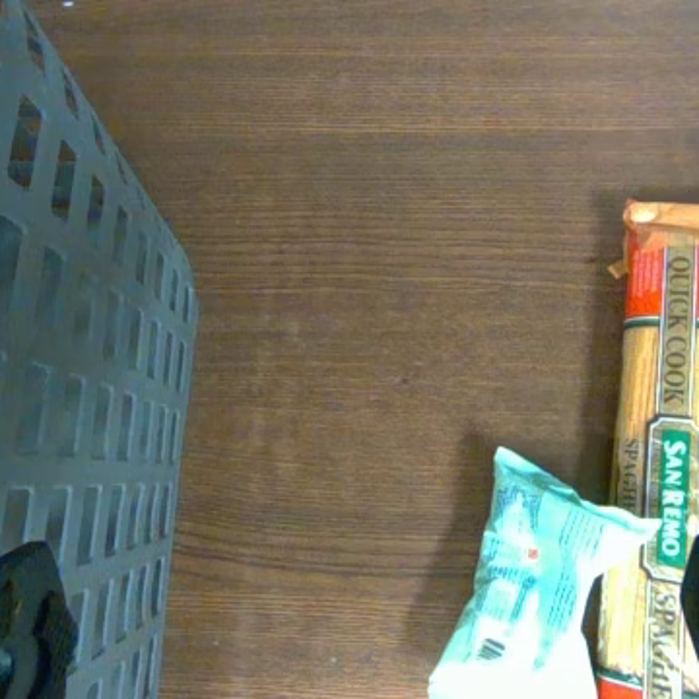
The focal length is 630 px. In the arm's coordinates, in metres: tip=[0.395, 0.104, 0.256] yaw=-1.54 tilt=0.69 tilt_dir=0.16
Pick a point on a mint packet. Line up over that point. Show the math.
Mint packet: at (558, 536)
Where the gripper would land: (423, 520)
Error right in the picture ~ 0.067 m
Error up in the picture ~ -0.006 m
Picture right, in the arm's axes = (cos(yaw), sin(yaw)) = (cos(-1.54), sin(-1.54)) = (0.031, -1.000)
Picture up, in the arm's axes = (-sin(yaw), cos(yaw)) = (1.000, 0.031)
Move = error right * picture right + error up * picture up = 0.067 * (0.031, -1.000) + (-0.006) * (1.000, 0.031) = (-0.004, -0.067) m
Target = tip + move = (0.395, 0.104) + (-0.004, -0.067) = (0.391, 0.037) m
Length of the move = sqrt((-0.004)**2 + (-0.067)**2) = 0.067 m
Lined up to begin with (within 0.02 m)? 0.067 >= 0.02, so no
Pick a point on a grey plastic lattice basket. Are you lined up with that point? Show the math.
Grey plastic lattice basket: at (0, 418)
Where the gripper would land: (423, 520)
Error right in the picture ~ -0.106 m
Error up in the picture ~ 0.031 m
Picture right, in the arm's axes = (cos(yaw), sin(yaw)) = (cos(-1.54), sin(-1.54)) = (0.031, -1.000)
Picture up, in the arm's axes = (-sin(yaw), cos(yaw)) = (1.000, 0.031)
Move = error right * picture right + error up * picture up = -0.106 * (0.031, -1.000) + 0.031 * (1.000, 0.031) = (0.028, 0.107) m
Target = tip + move = (0.395, 0.104) + (0.028, 0.107) = (0.423, 0.211) m
Length of the move = sqrt(0.028**2 + 0.107**2) = 0.111 m
Lined up (within 0.02 m)? 0.111 >= 0.02, so no
